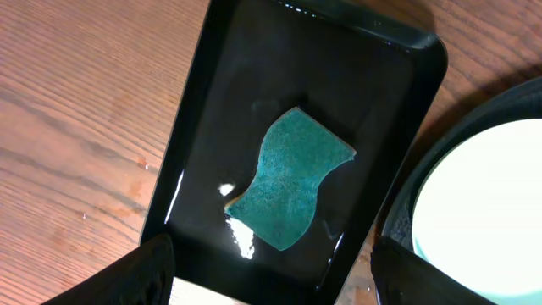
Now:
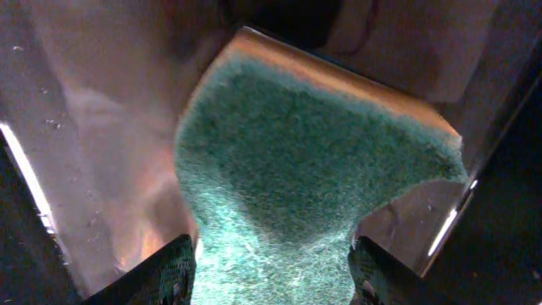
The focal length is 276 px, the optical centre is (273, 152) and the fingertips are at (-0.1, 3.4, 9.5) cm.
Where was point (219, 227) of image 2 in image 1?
[269, 166]
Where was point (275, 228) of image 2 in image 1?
[291, 167]
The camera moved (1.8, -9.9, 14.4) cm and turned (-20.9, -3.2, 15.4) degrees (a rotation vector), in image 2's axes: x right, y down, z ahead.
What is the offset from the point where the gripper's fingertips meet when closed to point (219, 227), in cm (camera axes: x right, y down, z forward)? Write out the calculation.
Same point in image 1: (269, 166)
Lens distortion: small
Corrected for the turn = (269, 166) rotated by (20.9, 3.2, -15.4) degrees = (275, 62)
Disparity in y = 62 - 227 = -165 px
Pixels from centre = 62 - 152 = -90 px
Depth = (focal length * move down - pixels from centre * move ahead) / disparity = (276 * (-9.9) - (-90) * 14.4) / (-165) = (-2732.4 - (-1296)) / (-165) = -1436.4 / (-165) = 8.7 cm
Right of the camera = (x - centre x) * depth / focal length = (219 - 273) * 8.7 / 276 = -1.7 cm
Down from the camera = (y - centre y) * depth / focal length = (227 - 152) * 8.7 / 276 = 2.4 cm
Offset = (right, down, depth) - fingertips = (-1.7, 2.4, 8.7) - (-0.1, 3.4, 9.5) = (-1.6, -1.0, -0.8) cm
Would the fingertips close on that exact spot? maybe
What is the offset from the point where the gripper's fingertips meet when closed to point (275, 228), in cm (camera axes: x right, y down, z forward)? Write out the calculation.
Same point in image 1: (291, 167)
Lens distortion: small
Corrected for the turn = (291, 167) rotated by (20.9, 3.2, -15.4) degrees = (297, 57)
Disparity in y = 57 - 228 = -171 px
Pixels from centre = 57 - 152 = -95 px
Depth = (focal length * move down - pixels from centre * move ahead) / disparity = (276 * (-9.9) - (-95) * 14.4) / (-171) = (-2732.4 - (-1368)) / (-171) = -1364.4 / (-171) = 8.0 cm
Right of the camera = (x - centre x) * depth / focal length = (275 - 273) * 8.0 / 276 = 0.1 cm
Down from the camera = (y - centre y) * depth / focal length = (228 - 152) * 8.0 / 276 = 2.2 cm
Offset = (right, down, depth) - fingertips = (0.1, 2.2, 8.0) - (-0.1, 3.4, 9.5) = (0.2, -1.2, -1.5) cm
Would the fingertips close on that exact spot? maybe
